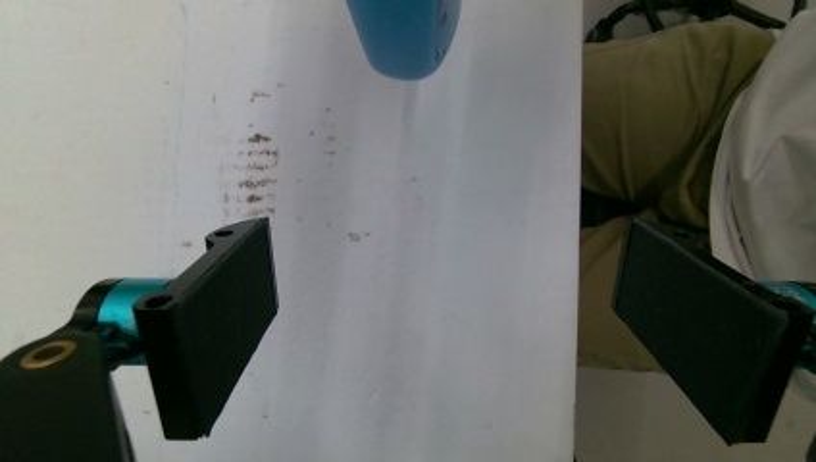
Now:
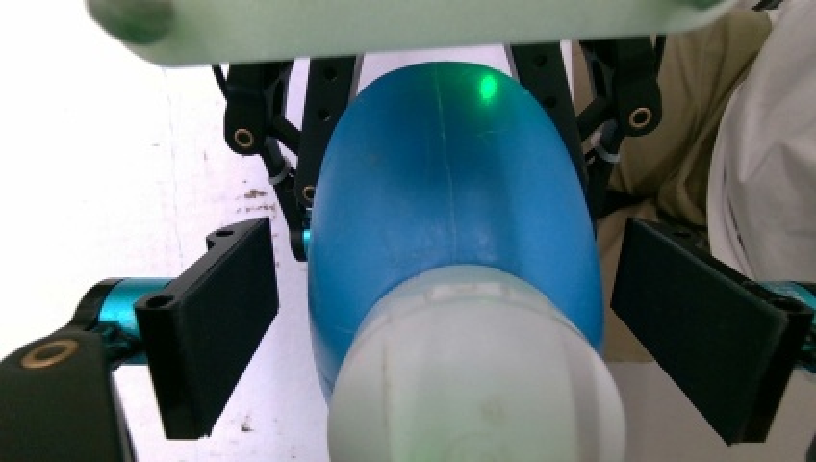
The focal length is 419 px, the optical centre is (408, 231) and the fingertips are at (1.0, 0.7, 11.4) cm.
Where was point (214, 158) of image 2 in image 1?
[223, 101]
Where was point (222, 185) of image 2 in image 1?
[227, 128]
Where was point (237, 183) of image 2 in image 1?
[243, 127]
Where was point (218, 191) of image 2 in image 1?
[222, 133]
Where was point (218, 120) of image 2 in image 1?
[232, 63]
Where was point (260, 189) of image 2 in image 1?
[265, 134]
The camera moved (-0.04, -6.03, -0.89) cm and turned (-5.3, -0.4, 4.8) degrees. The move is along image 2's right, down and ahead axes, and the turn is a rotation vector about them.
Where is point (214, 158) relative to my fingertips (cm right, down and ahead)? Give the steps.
Same point in image 1: (223, 101)
Lens distortion: small
Without the rotation = (223, 101) rotated by (5.3, 0.4, -4.8) degrees = (208, 74)
Disparity in y = 74 - 158 = -84 px
Pixels from centre = 74 - 231 = -157 px
Depth = (focal length * move down - pixels from centre * move ahead) / disparity = (419 * (-6.03) - (-157) * (-0.89)) / (-84) = (-2526.57 - 139.73) / (-84) = -2666.3 / (-84) = 31.7 cm
Right of the camera = (x - centre x) * depth / focal length = (214 - 408) * 31.7 / 419 = -14.7 cm
Down from the camera = (y - centre y) * depth / focal length = (158 - 231) * 31.7 / 419 = -5.5 cm
Offset = (right, down, depth) - fingertips = (-14.7, -5.5, 31.7) - (1.0, 0.7, 11.4) = (-15.7, -6.2, 20.3) cm
Would closing now pinch that exact spot? no
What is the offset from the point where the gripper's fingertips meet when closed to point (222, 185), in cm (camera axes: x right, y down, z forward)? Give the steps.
Same point in image 1: (227, 128)
Lens distortion: small
Without the rotation = (227, 128) rotated by (5.3, 0.4, -4.8) degrees = (216, 102)
Disparity in y = 102 - 185 = -83 px
Pixels from centre = 102 - 231 = -129 px
Depth = (focal length * move down - pixels from centre * move ahead) / disparity = (419 * (-6.03) - (-129) * (-0.89)) / (-83) = (-2526.57 - 114.81) / (-83) = -2641.38 / (-83) = 31.8 cm
Right of the camera = (x - centre x) * depth / focal length = (222 - 408) * 31.8 / 419 = -14.1 cm
Down from the camera = (y - centre y) * depth / focal length = (185 - 231) * 31.8 / 419 = -3.5 cm
Offset = (right, down, depth) - fingertips = (-14.1, -3.5, 31.8) - (1.0, 0.7, 11.4) = (-15.1, -4.2, 20.4) cm
Would closing now pinch that exact spot? no
